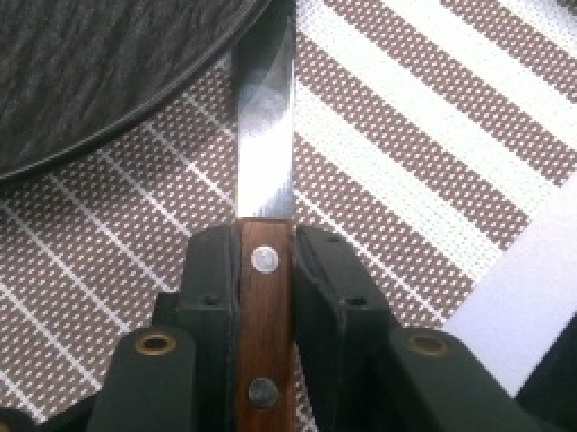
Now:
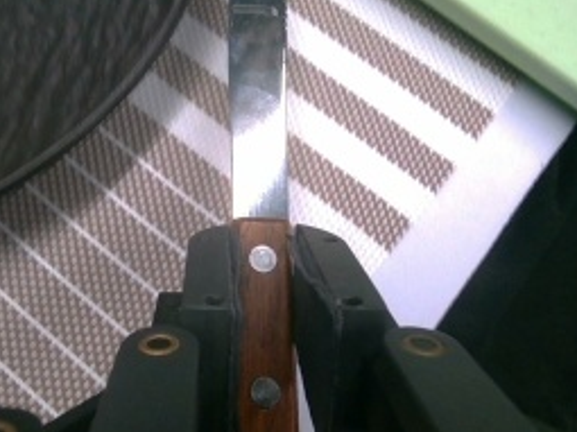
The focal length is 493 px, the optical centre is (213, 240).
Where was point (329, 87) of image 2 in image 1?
[440, 61]
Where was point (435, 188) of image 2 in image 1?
[559, 182]
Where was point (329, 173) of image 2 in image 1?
[438, 158]
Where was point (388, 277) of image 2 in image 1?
[502, 279]
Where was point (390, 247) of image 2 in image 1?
[505, 245]
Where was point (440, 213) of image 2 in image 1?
[563, 210]
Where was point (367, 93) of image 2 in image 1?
[484, 71]
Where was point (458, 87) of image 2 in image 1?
out of view
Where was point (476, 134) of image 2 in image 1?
out of view
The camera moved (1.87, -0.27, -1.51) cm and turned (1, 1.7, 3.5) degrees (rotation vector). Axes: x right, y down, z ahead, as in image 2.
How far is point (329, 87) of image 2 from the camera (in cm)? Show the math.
Match in image 1: (440, 61)
Lens distortion: small
Without the rotation = (440, 61) rotated by (-1, -1.7, -3.5) degrees = (410, 60)
Disparity in x = 410 − 329 = 81 px
Pixels from centre = 410 − 213 = 197 px
Depth = (focal length × move right − pixels from centre × move ahead) / disparity = (493 × 1.87 − 197 × (-1.51)) / 81 = (921.91 − (-297.47)) / 81 = 1219.38 / 81 = 15.1 cm
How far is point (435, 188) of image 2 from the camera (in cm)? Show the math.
Match in image 1: (559, 182)
Lens distortion: small
Without the rotation = (559, 182) rotated by (-1, -1.7, -3.5) degrees = (533, 172)
Disparity in x = 533 − 435 = 98 px
Pixels from centre = 533 − 213 = 320 px
Depth = (focal length × move right − pixels from centre × move ahead) / disparity = (493 × 1.87 − 320 × (-1.51)) / 98 = (921.91 − (-483.2)) / 98 = 1405.11 / 98 = 14.3 cm
